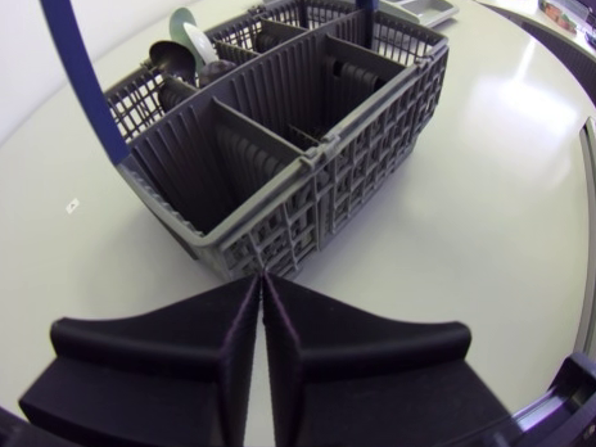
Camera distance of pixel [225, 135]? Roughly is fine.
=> Roughly 16 centimeters.
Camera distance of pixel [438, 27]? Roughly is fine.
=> Roughly 42 centimeters.
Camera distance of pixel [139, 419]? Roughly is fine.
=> Roughly 3 centimeters.
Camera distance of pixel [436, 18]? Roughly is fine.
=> Roughly 37 centimeters.
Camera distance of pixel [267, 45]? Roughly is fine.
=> Roughly 21 centimeters.
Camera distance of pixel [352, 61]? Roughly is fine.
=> Roughly 19 centimeters.
